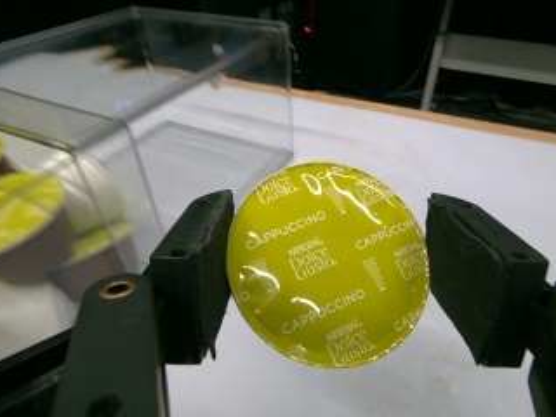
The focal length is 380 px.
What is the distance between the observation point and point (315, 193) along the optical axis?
91 millimetres

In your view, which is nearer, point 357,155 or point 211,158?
point 211,158

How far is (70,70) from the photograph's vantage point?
29.7 centimetres

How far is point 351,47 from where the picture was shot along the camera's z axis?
1628mm

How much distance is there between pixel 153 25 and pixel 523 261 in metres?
0.343

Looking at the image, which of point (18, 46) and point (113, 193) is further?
point (18, 46)

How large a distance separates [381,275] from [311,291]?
1.6 cm

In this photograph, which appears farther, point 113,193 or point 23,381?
point 113,193

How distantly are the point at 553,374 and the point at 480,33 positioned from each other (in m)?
1.953

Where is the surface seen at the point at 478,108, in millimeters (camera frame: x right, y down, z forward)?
(1030, -512, 1870)

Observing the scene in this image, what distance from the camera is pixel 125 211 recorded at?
7.27 inches

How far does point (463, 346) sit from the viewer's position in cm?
19.7

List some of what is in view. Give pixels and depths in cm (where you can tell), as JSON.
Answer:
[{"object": "clear plastic box", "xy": [106, 139]}, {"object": "coffee capsule", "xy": [327, 263], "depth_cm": 8.5}]

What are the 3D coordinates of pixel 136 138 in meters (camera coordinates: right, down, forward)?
(-0.065, -0.033, 0.179)

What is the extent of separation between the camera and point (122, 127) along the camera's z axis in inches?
6.70

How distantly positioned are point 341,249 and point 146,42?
327mm

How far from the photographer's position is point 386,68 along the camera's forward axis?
61.17 inches

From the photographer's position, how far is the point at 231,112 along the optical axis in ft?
0.791
